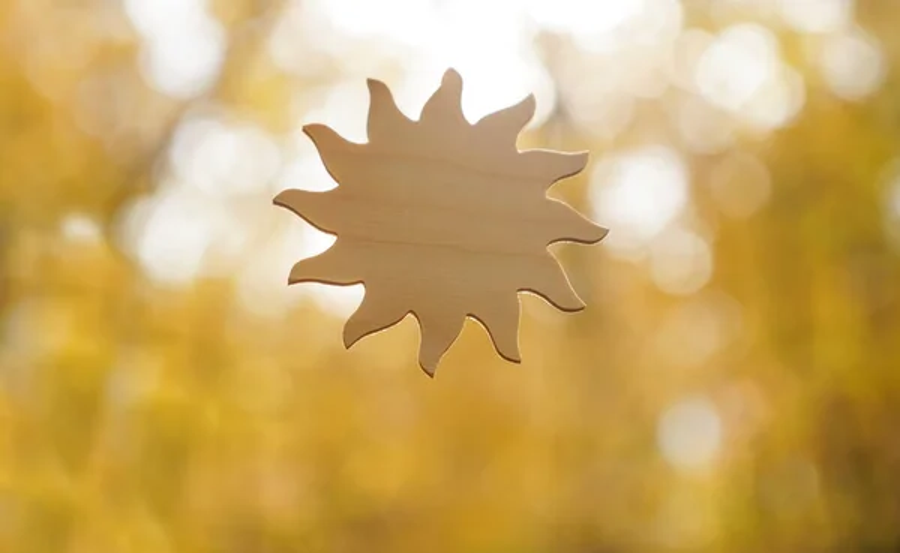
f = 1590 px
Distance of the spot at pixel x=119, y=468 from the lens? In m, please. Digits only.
0.610
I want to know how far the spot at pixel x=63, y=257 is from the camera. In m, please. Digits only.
0.621
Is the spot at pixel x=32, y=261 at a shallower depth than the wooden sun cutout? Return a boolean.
false
